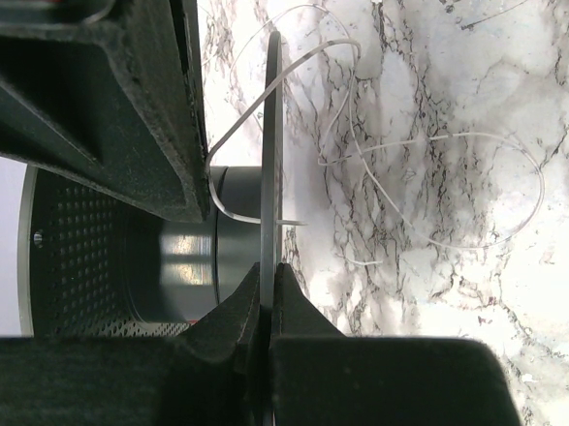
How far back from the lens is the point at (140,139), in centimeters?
The depth is 8.4 cm.
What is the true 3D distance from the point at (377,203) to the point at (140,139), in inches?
Roughly 9.2 in.
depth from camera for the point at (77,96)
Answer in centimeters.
I'd say 7.2 cm.
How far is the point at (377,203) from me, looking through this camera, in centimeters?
Close to 29.4 cm.
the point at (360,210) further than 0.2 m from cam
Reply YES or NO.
YES
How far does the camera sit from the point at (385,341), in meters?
Looks like 0.033 m.
